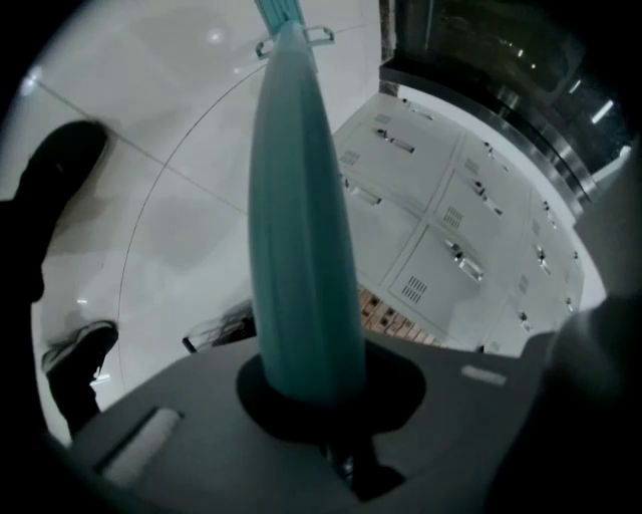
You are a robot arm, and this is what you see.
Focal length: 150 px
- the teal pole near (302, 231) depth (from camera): 6.1 cm.
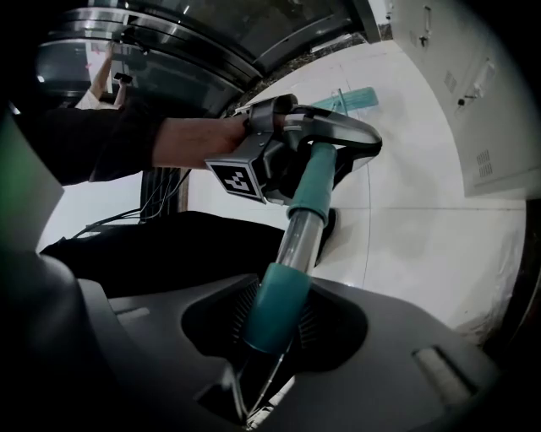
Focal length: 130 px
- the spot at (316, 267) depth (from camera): 53.8 cm.
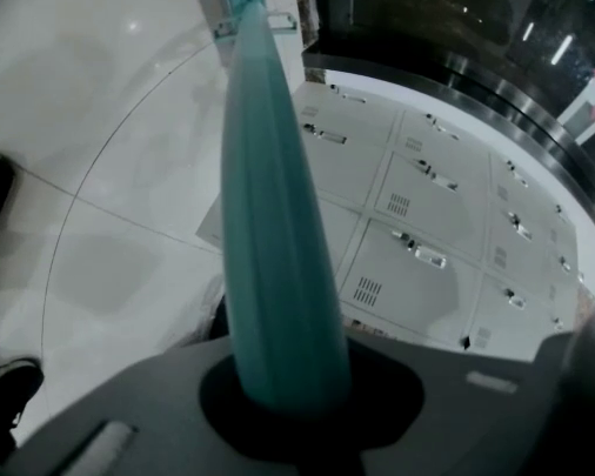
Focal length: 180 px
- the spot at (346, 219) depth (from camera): 49.5 cm.
